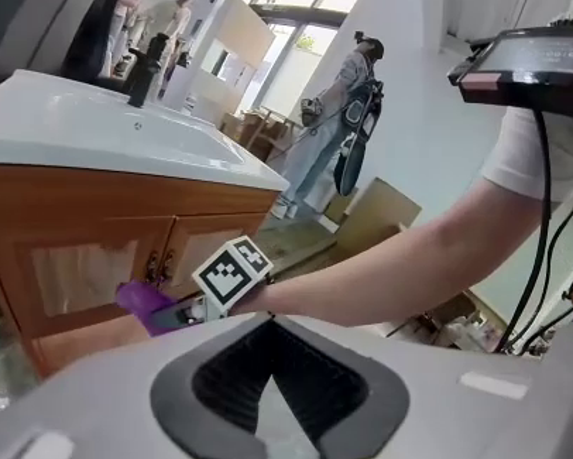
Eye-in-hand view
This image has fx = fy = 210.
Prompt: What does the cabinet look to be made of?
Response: Brown wood

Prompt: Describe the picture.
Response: A tilted view past a dark gripper shows an arm with a black-and-white marker cube at the wrist reaching by a white sink on a brown cabinet, with a person wearing headgear standing in the background.

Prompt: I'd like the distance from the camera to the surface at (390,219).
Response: I'd say 2.42 m.

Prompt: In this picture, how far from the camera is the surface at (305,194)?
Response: 1.76 m or so.

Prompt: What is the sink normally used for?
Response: Washing hands or other things

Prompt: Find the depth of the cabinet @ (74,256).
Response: 0.24 m, roughly.

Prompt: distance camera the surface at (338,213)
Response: It's about 2.69 m away.

